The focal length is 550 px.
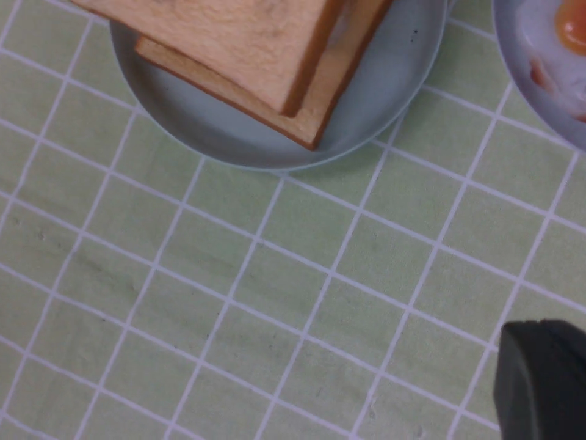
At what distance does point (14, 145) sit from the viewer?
0.352m

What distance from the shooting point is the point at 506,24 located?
307 millimetres

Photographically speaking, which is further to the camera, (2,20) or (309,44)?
(2,20)

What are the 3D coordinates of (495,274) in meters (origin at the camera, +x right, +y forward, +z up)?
(0.115, 0.309, -0.031)

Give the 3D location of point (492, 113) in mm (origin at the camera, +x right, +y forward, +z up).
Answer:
(114, 314, 61)

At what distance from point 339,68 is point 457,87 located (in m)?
0.070

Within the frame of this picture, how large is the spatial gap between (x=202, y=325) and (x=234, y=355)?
1.01 inches

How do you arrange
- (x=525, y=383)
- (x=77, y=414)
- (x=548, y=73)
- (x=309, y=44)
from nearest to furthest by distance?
(x=525, y=383) → (x=309, y=44) → (x=548, y=73) → (x=77, y=414)

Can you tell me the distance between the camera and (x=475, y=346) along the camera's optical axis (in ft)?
1.012

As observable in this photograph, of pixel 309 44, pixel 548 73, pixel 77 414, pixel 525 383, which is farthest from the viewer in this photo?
pixel 77 414

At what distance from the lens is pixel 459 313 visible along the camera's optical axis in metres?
0.310

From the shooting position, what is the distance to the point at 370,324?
12.48 inches

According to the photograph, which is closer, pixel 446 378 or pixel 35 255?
pixel 446 378

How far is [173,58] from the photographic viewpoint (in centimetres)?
31.9

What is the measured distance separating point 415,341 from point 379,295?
3.3cm

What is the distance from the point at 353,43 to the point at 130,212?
0.164m

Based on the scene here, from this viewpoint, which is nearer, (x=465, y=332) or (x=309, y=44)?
(x=309, y=44)

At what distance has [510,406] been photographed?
0.281 ft

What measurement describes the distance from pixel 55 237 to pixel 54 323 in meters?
0.052

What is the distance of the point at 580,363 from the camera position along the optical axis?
0.294 ft

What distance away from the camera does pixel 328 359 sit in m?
0.319

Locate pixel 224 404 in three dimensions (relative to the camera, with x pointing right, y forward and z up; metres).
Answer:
(-0.040, 0.326, -0.108)

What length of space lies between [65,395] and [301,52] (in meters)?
0.243
